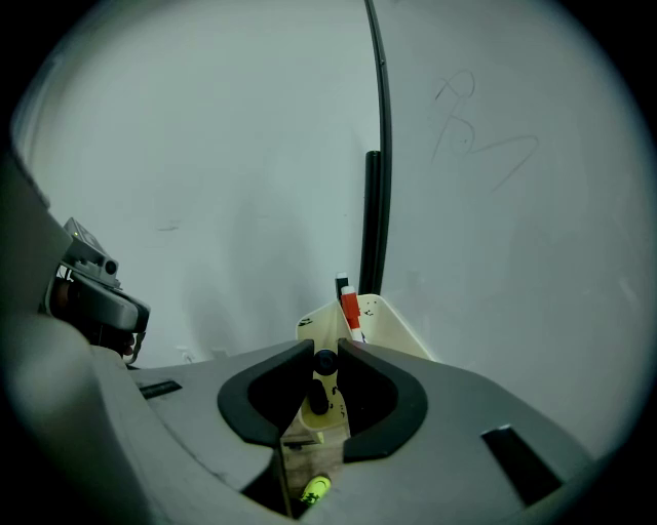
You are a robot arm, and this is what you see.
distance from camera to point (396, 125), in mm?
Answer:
115mm.
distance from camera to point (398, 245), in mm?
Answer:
145mm.
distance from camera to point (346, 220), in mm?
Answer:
600mm.
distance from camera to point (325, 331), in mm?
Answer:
186mm.
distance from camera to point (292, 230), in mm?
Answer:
566mm.
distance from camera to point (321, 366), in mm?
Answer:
100mm.
